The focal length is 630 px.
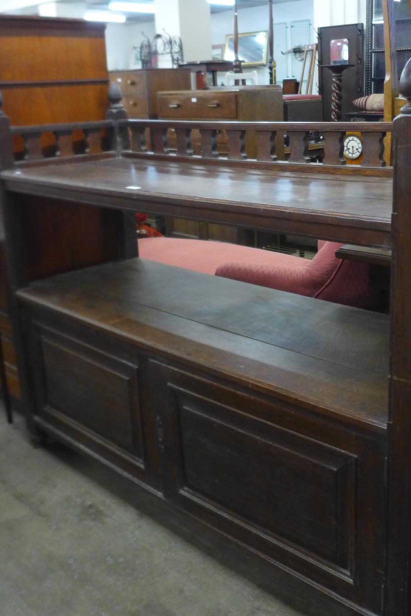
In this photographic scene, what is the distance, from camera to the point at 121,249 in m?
2.73

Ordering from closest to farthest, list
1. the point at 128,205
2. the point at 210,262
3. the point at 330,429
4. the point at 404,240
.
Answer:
the point at 404,240
the point at 330,429
the point at 128,205
the point at 210,262

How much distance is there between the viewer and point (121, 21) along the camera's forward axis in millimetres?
15636

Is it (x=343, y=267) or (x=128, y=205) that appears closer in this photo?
(x=128, y=205)

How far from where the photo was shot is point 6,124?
88.0 inches

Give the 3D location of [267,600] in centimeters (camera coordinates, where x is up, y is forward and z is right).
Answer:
(-76, 168, 16)

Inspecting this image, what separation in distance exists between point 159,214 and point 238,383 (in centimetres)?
46

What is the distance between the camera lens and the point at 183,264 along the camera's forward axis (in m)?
3.22

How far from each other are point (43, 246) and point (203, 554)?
1.31 meters

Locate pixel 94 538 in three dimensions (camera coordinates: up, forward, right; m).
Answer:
(-0.70, 1.97, -0.34)

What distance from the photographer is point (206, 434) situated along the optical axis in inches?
65.5

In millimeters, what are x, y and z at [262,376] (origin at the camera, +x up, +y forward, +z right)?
(-160, 1485, 134)

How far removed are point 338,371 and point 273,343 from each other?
245mm

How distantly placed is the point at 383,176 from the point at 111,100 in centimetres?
137

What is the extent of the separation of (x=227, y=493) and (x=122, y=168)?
119cm

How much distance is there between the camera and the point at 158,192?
5.14 ft

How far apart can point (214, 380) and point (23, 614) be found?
2.62ft

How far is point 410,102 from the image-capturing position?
104 cm

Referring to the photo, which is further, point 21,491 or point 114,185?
point 21,491

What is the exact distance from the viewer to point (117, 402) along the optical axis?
196 cm

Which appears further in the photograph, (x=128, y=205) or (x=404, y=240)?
(x=128, y=205)

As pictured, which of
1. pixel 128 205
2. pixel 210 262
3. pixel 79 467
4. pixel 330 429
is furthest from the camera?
pixel 210 262

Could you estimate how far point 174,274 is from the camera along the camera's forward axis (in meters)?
2.43
